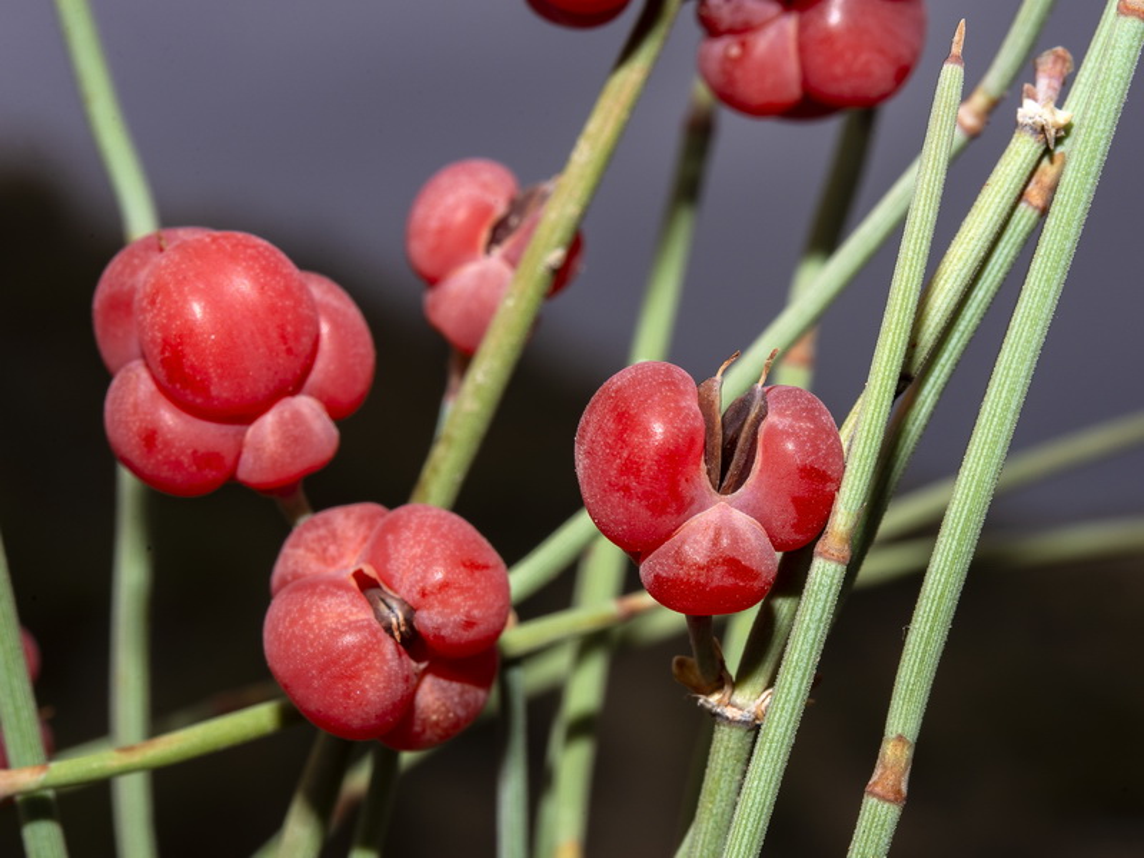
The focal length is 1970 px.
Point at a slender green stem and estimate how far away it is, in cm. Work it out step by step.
Pixel: (675, 232)
Endpoints: (649, 358), (704, 83)
Apparent span = √((704 - 649)² + (358 - 83)²) = 280 px
Physical span ≈ 1.1 cm
Depth = focal length · physical span / apparent span = 1970 · 1.1 / 280 = 7.7 cm
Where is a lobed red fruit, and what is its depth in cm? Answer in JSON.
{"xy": [226, 362], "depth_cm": 6.0}
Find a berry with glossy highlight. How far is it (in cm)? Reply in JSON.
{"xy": [707, 482], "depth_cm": 5.2}
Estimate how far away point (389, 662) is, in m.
0.058
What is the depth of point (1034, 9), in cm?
6.5
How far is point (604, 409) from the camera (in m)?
0.052
